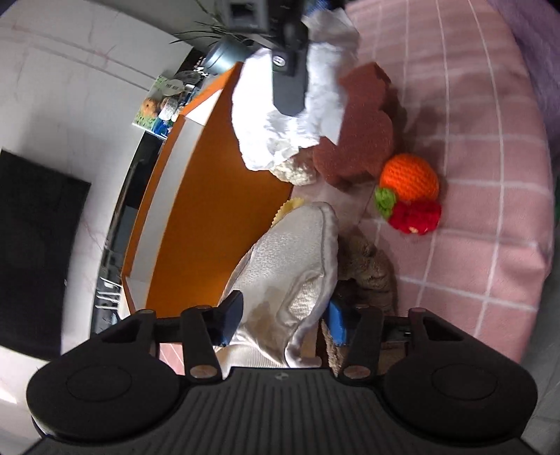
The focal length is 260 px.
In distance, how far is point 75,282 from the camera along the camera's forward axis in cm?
122.3

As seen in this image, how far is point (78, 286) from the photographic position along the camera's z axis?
1.240 m

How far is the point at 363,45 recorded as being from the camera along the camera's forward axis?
23.3 centimetres

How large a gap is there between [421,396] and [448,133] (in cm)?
16.5

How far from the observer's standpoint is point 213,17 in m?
1.436

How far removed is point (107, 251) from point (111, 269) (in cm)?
11.3

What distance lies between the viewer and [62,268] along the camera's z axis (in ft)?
3.586

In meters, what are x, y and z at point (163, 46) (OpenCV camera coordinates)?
(-0.795, -1.277, 1.305)

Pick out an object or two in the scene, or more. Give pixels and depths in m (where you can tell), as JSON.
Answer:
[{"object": "crocheted orange-and-red fruit", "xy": [409, 193]}, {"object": "cream towel pouch", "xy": [290, 265]}, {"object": "reddish-brown sponge", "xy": [356, 139], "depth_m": 0.161}]

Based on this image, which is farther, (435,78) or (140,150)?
(140,150)

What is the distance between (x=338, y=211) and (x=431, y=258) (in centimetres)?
8.5

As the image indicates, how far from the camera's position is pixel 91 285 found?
1297mm

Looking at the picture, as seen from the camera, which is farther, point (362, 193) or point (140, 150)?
point (140, 150)

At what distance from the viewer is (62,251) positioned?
3.562 ft

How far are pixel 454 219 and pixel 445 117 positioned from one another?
0.078 meters

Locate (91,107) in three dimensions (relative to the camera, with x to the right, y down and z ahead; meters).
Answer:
(-1.136, -0.756, 1.130)

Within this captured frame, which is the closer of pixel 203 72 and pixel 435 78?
pixel 435 78

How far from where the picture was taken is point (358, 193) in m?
0.190
